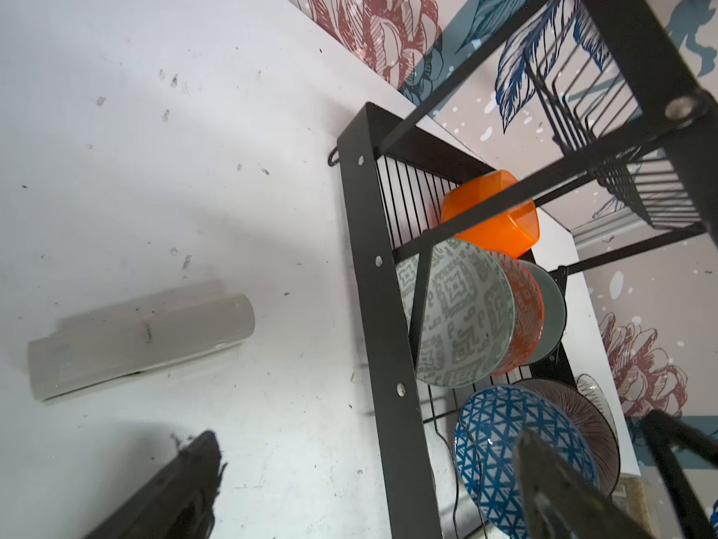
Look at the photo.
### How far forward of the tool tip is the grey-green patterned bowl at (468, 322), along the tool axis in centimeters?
16.2 centimeters

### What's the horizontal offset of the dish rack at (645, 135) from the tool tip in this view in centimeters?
right by 12.5 centimeters

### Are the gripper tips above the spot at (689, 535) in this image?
yes

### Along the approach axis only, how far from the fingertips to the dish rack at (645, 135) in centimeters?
8.2 centimeters

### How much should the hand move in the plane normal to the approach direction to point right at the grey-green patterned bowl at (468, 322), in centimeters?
right by 9.5 centimeters, down by 7.7 centimeters

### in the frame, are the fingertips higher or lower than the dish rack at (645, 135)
lower

